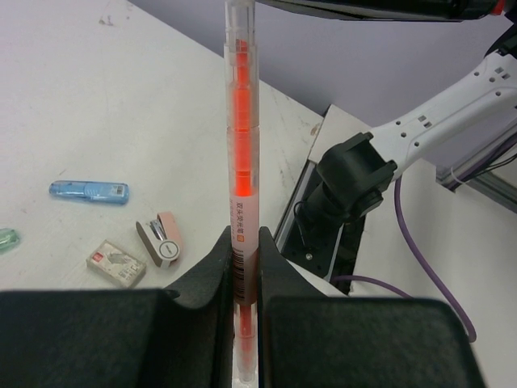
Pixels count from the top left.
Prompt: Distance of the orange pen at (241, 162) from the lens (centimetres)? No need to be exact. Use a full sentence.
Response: From where the picture was taken, the orange pen at (241, 162) is about 10 cm away.

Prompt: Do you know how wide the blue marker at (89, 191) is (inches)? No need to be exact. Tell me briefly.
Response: The width of the blue marker at (89, 191) is 1 in.

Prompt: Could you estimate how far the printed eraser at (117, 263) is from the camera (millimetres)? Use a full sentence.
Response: The camera sees the printed eraser at (117, 263) at a depth of 336 mm.

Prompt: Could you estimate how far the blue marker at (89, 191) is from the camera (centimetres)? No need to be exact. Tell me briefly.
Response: The blue marker at (89, 191) sits 37 cm from the camera.

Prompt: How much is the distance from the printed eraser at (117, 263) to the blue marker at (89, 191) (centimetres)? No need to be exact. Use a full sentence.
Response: In the real scene, the printed eraser at (117, 263) and the blue marker at (89, 191) are separated by 10 cm, point to point.

